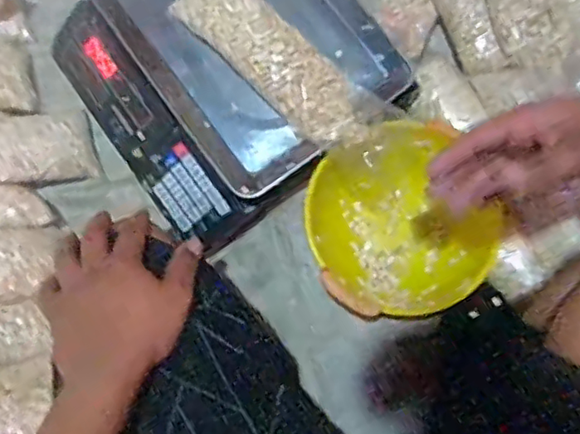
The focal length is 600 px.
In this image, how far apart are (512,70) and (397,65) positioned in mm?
147

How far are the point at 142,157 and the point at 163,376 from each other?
0.29 meters

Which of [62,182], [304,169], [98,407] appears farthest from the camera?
[62,182]

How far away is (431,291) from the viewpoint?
663mm

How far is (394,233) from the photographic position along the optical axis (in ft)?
2.37

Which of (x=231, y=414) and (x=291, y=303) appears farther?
(x=291, y=303)

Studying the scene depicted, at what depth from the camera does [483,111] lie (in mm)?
685

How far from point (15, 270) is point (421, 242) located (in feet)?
1.47

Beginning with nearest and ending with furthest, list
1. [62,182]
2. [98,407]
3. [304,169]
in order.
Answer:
[98,407]
[304,169]
[62,182]

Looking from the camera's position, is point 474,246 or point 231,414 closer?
point 231,414

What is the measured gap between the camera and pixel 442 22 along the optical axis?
754mm

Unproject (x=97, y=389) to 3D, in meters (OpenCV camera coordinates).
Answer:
(-0.143, 0.127, 0.481)

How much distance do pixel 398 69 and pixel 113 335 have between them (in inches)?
15.40

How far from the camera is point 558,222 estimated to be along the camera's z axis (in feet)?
2.12

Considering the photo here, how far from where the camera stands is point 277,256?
2.384 feet

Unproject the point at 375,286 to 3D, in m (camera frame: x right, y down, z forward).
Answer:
(0.100, 0.078, 0.705)

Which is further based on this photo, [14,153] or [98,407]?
[14,153]

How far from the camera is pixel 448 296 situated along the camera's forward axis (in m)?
0.64

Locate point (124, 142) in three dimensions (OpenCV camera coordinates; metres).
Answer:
(-0.194, -0.091, 0.715)

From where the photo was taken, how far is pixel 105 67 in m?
0.71

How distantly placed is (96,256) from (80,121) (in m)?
0.26

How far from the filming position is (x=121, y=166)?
75.4cm

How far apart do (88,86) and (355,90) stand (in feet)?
1.07
